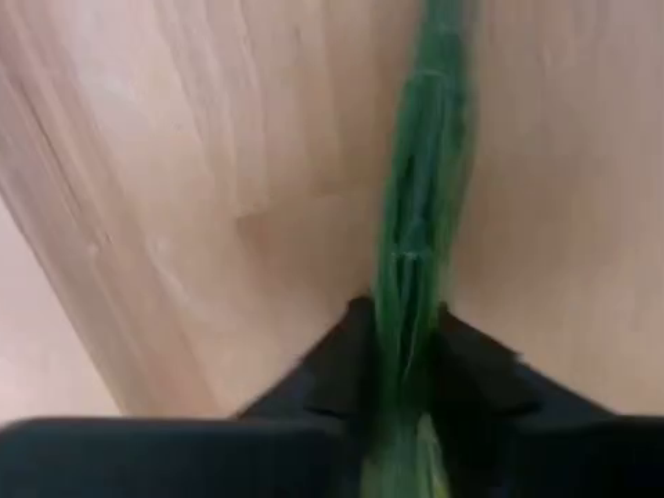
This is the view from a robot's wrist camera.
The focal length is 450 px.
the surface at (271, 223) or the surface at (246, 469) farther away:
The surface at (271, 223).
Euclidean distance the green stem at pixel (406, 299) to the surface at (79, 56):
0.077 m.
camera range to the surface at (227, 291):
0.101 m.
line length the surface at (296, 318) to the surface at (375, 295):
0.020 m.
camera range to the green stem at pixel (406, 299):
0.090 m.
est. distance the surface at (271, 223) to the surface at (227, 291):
0.019 m.
